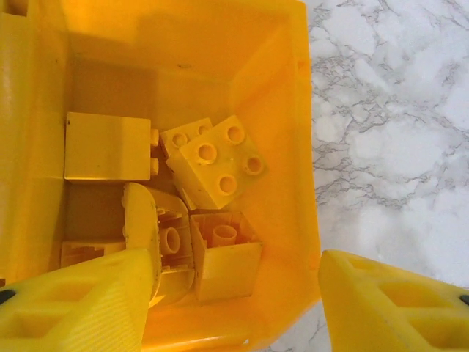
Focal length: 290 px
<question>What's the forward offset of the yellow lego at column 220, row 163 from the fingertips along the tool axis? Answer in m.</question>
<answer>Looks like 0.055 m.</answer>
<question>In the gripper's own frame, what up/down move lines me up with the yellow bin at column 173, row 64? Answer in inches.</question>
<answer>The gripper should go 1.8 in up.</answer>
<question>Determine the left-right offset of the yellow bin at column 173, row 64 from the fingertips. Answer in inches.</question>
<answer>1.6 in left or so.</answer>
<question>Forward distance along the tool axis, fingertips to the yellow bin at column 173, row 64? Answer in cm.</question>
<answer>That'd be 11.6 cm.</answer>
